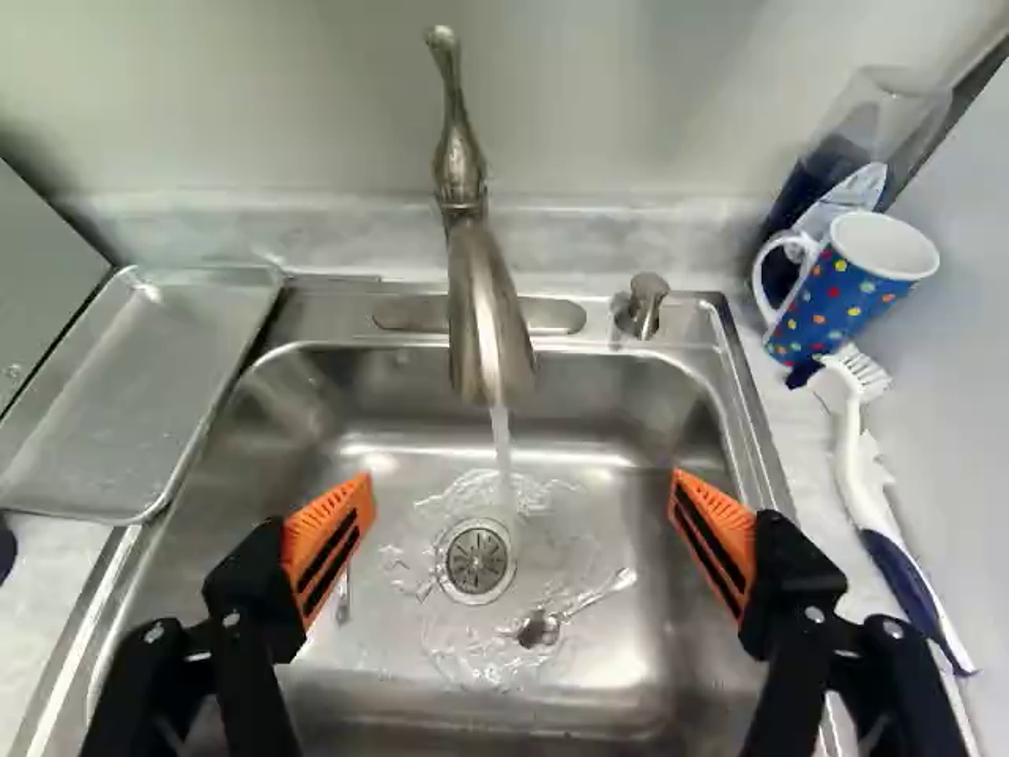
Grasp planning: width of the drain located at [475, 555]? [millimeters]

97 mm

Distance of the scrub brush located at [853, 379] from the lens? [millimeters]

342 mm

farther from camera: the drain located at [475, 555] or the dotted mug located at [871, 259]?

the drain

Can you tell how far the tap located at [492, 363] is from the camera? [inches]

7.9 in

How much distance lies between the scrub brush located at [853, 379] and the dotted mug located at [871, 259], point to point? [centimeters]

10.8 cm

